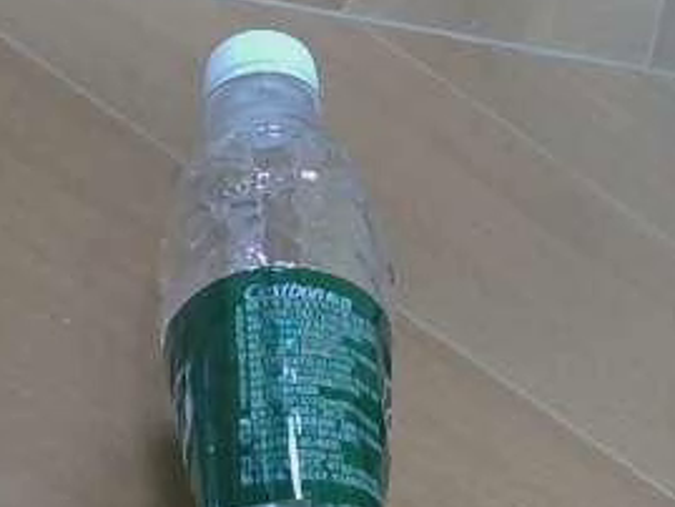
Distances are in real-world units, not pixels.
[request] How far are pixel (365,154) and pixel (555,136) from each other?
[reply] 0.115 m
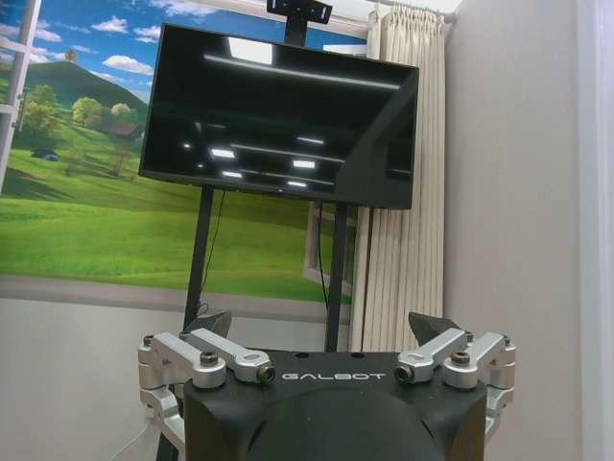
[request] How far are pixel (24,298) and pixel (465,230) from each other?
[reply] 1.635 m
